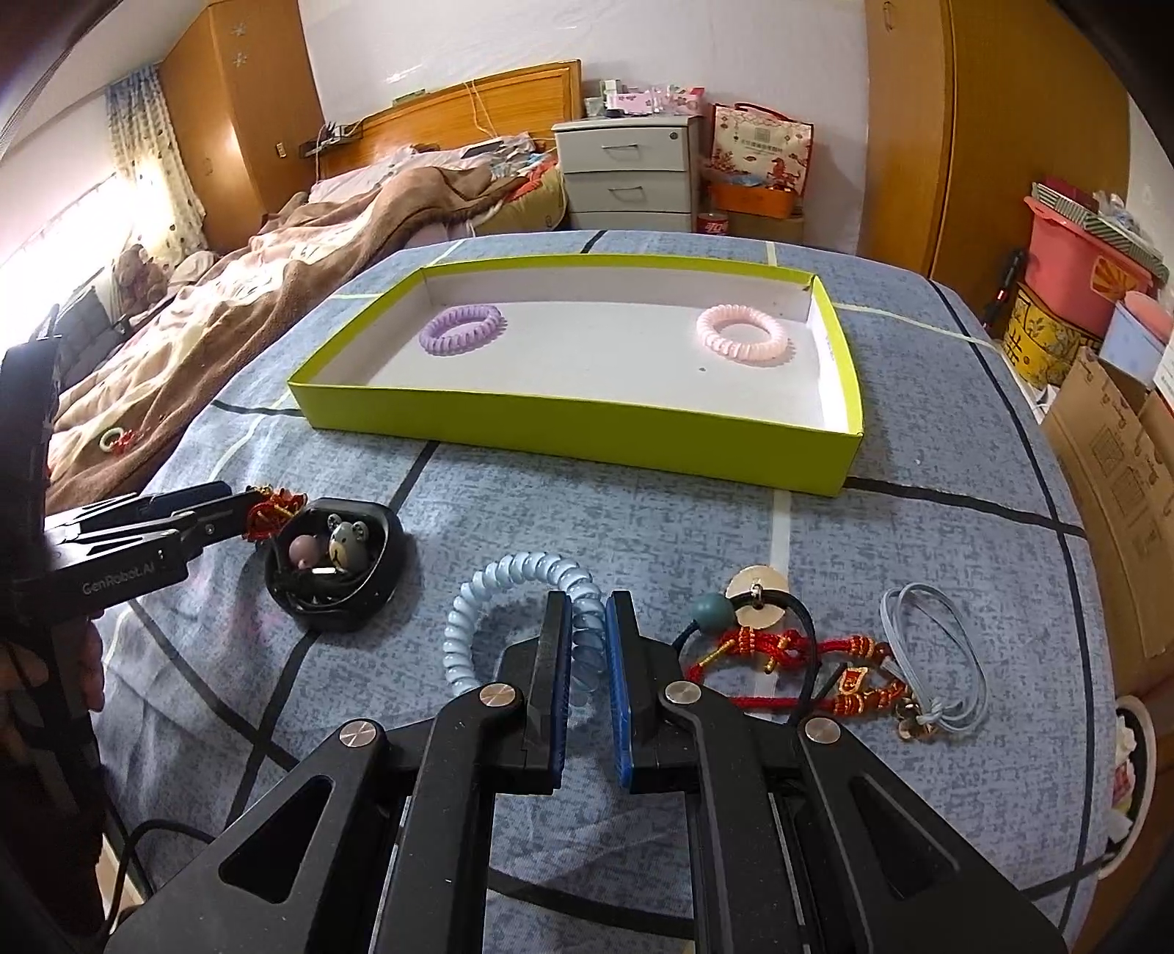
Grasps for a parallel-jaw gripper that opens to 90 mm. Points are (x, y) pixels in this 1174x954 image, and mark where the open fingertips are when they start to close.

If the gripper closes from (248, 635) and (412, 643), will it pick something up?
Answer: No

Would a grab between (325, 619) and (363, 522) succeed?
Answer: No

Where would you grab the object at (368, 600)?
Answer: [[274, 635], [403, 493]]

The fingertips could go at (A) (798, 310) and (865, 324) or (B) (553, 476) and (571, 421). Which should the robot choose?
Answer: B

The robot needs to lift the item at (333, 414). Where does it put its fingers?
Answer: [[790, 402], [880, 426]]

